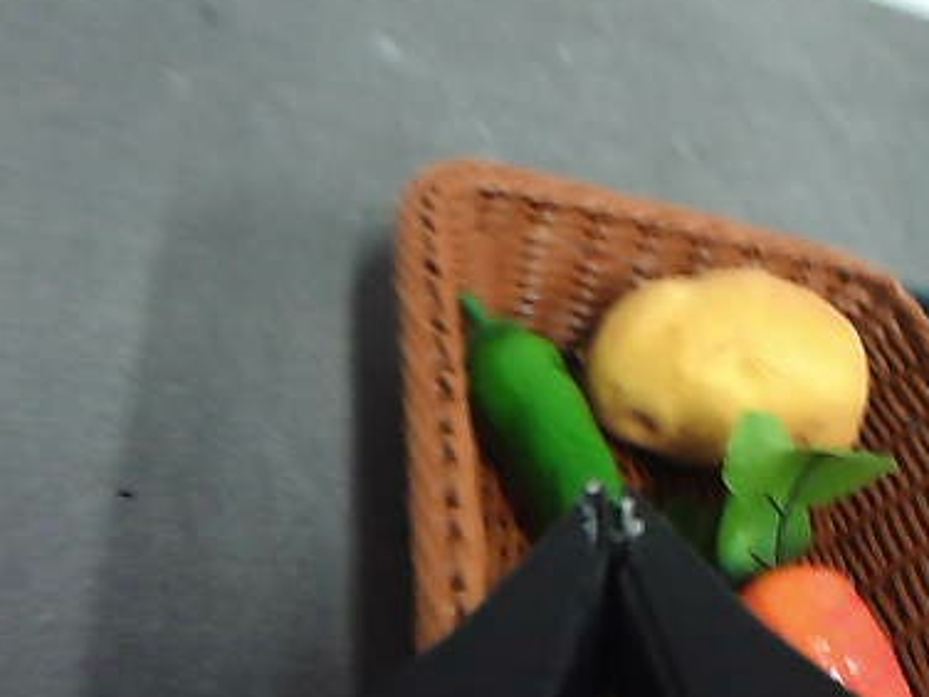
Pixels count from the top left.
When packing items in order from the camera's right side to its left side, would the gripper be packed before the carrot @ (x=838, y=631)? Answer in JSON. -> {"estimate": "no"}
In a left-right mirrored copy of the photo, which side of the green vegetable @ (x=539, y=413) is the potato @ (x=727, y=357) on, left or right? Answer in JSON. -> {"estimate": "left"}
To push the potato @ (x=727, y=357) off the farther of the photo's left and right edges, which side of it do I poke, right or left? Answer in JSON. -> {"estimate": "right"}
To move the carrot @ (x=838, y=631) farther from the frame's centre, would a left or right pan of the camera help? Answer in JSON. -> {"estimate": "left"}
